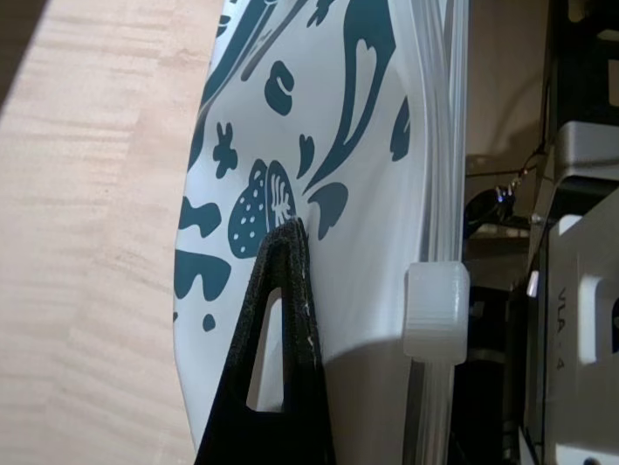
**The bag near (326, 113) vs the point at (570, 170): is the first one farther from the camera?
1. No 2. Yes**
1.

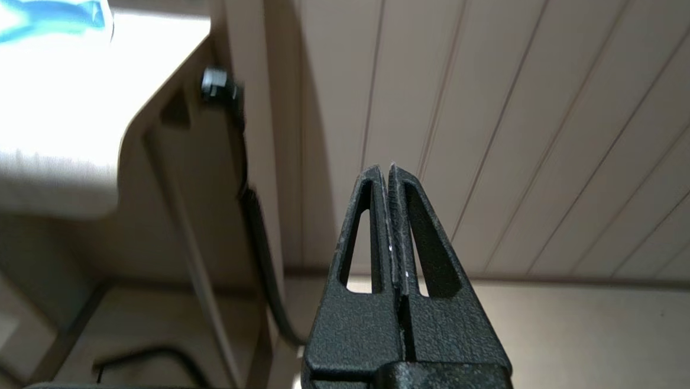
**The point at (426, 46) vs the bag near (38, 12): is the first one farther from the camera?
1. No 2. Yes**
2.

